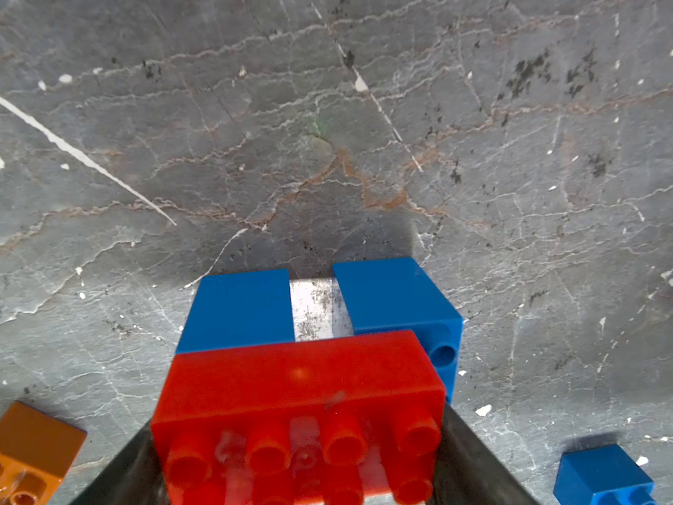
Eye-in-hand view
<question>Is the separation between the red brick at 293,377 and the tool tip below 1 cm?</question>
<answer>no</answer>
